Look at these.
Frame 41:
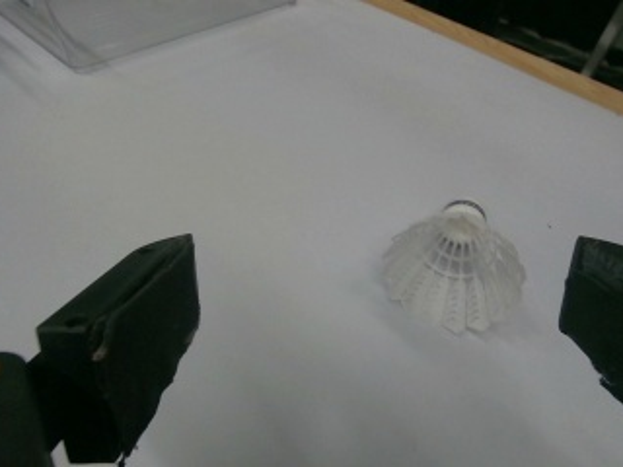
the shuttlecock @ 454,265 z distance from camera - 233 millimeters.
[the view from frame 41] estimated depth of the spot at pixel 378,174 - 285 millimeters.
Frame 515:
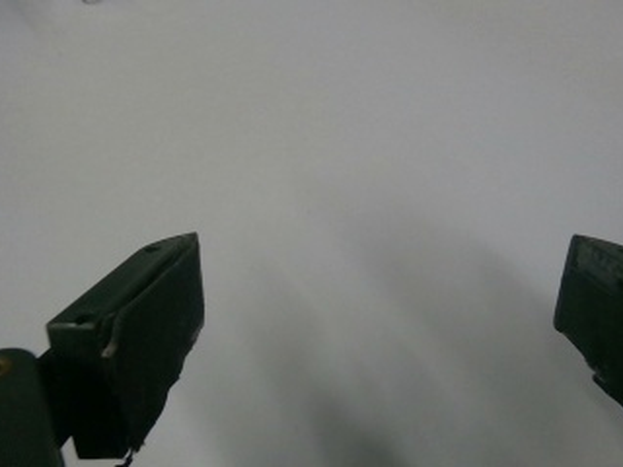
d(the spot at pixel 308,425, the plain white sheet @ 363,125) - 136 millimeters.
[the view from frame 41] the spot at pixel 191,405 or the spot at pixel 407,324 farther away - The spot at pixel 407,324.
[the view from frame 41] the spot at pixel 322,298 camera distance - 219 millimeters.
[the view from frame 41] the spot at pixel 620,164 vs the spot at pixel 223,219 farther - The spot at pixel 620,164.
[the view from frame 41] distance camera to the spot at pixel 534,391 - 191 millimeters.
